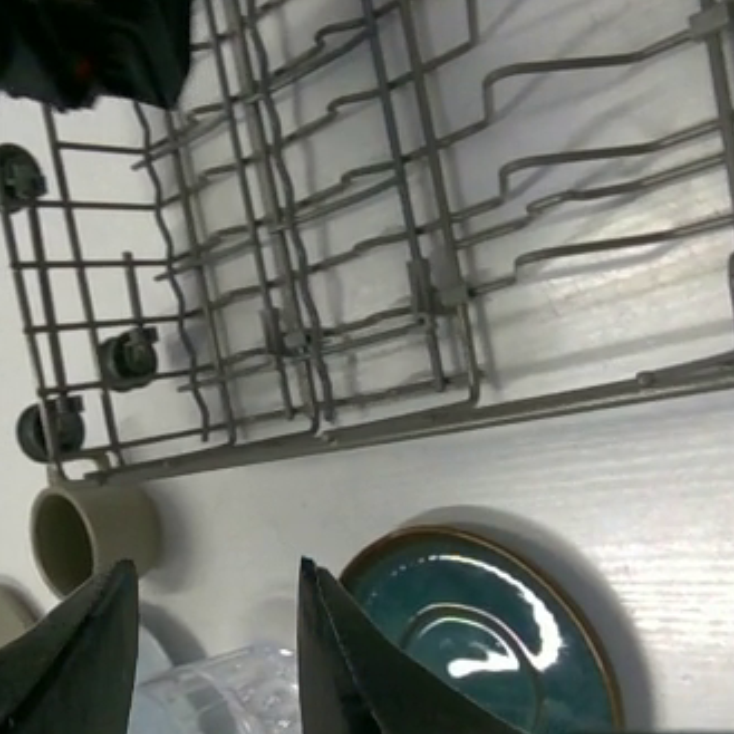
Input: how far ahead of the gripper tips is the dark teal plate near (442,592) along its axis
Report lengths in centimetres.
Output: 11.7 cm.
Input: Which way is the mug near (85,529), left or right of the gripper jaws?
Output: Left.
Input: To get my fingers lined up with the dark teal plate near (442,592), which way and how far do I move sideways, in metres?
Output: Right 0.087 m.
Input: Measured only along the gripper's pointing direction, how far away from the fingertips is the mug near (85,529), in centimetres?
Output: 21.9 cm.
